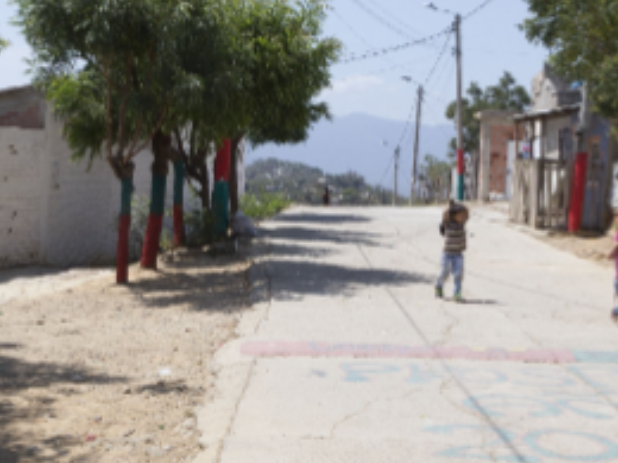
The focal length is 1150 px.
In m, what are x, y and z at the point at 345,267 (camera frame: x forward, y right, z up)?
(18.62, 0.59, -0.57)

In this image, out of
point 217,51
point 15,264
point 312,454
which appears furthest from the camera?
point 15,264

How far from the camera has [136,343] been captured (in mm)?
10988

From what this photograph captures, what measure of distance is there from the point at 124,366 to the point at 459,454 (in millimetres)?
3904

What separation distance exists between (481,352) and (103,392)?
11.7 ft

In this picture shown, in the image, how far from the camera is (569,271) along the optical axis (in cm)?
1856

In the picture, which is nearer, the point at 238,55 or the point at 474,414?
the point at 474,414

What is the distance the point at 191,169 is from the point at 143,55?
23.5 ft

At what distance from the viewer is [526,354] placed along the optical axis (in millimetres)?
10290

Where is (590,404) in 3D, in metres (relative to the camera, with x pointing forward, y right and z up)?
(8.14, 1.96, -1.21)

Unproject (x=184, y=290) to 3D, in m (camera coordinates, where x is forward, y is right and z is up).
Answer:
(15.41, -1.69, -0.80)

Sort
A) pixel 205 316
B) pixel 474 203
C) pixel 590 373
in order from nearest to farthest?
pixel 590 373 < pixel 205 316 < pixel 474 203

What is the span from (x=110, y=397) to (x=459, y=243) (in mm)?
6747

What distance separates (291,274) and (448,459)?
10.7m

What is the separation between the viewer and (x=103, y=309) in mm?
13416

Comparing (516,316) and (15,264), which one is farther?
(15,264)

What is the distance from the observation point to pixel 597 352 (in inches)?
416

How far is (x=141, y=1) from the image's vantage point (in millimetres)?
14640

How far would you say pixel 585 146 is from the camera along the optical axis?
995 inches

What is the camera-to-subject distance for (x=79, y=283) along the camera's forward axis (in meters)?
16.4

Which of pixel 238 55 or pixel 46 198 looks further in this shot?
pixel 46 198

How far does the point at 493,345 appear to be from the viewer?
10.8m

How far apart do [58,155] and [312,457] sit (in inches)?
581
